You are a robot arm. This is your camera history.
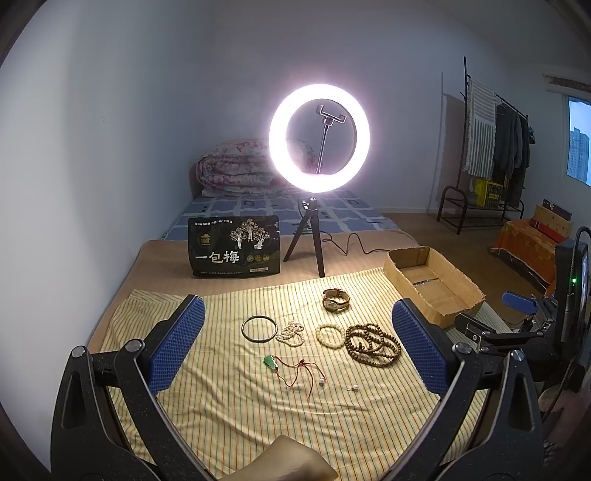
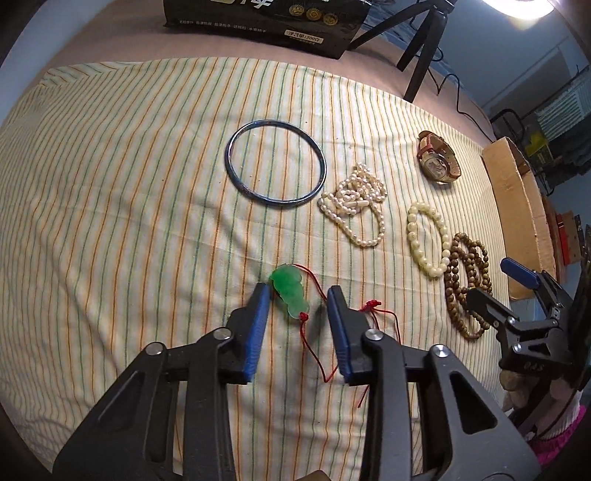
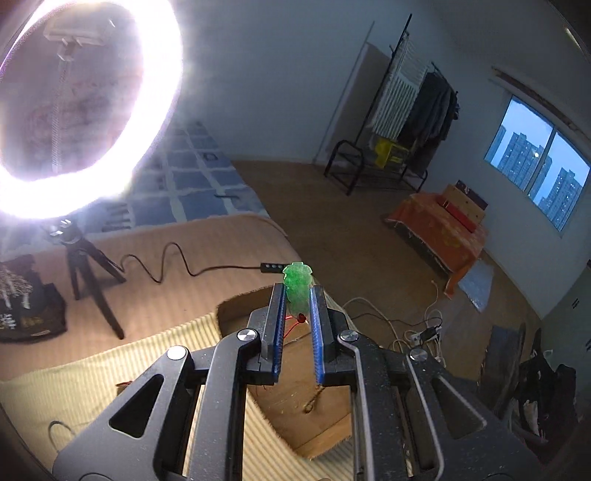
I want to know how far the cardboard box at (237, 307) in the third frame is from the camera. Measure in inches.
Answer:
Depth: 13.5 inches.
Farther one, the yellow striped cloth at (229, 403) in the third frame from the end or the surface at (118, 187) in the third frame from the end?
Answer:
The farther one is the surface at (118, 187) in the third frame from the end.
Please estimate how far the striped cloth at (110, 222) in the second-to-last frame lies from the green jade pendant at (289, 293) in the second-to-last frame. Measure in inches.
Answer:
~4.5 inches
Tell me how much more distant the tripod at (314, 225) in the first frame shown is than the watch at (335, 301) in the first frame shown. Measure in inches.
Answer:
3.3 inches farther.
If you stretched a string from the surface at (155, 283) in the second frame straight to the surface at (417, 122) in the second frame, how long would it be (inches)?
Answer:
roughly 11.9 inches
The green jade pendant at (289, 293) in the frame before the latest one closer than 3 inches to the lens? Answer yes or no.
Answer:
No
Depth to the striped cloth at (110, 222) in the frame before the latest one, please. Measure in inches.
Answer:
Roughly 3.9 inches from the viewpoint.
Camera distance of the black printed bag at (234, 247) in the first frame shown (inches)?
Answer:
That's 21.7 inches.
